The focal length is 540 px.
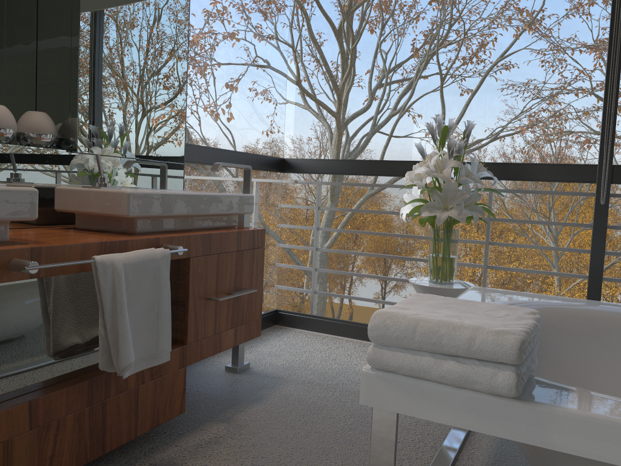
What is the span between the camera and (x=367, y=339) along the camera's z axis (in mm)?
3224

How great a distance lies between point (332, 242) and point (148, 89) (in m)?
14.1

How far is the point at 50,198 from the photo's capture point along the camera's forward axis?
6.32ft

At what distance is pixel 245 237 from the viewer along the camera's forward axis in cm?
223

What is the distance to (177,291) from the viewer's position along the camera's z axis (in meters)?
1.95

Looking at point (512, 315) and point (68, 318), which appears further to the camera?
point (68, 318)

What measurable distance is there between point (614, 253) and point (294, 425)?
4.69 metres

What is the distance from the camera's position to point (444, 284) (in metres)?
2.50

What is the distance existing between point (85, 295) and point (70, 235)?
22cm

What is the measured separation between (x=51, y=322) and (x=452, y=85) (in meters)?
4.31

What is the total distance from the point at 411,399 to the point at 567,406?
30 cm

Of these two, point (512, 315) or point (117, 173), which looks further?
point (117, 173)

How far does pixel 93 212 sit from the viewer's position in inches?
70.5

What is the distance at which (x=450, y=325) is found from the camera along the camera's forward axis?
1080 mm

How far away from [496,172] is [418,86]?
2522mm

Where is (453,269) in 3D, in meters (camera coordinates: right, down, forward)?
(0.67, 0.19, 2.51)

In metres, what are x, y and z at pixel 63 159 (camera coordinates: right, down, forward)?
(-0.90, -0.25, 1.96)

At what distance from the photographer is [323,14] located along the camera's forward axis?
49.4 feet

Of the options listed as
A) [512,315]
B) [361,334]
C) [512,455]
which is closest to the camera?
[512,315]

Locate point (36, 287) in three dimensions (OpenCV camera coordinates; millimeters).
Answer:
(-733, 160, 1439)

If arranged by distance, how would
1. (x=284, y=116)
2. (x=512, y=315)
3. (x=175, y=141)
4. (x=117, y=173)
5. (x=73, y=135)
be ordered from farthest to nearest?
(x=284, y=116) → (x=175, y=141) → (x=117, y=173) → (x=73, y=135) → (x=512, y=315)

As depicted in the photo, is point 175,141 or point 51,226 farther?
point 175,141

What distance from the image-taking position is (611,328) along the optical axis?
1.95m
